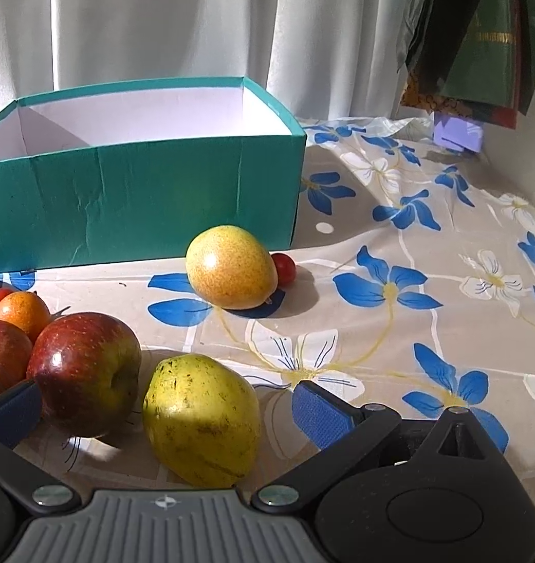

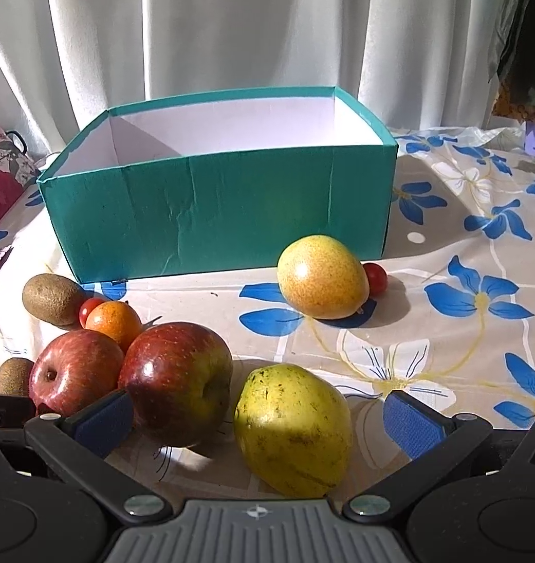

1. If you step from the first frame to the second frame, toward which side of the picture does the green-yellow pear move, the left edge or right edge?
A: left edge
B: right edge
B
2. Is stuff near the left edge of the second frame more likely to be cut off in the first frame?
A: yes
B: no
A
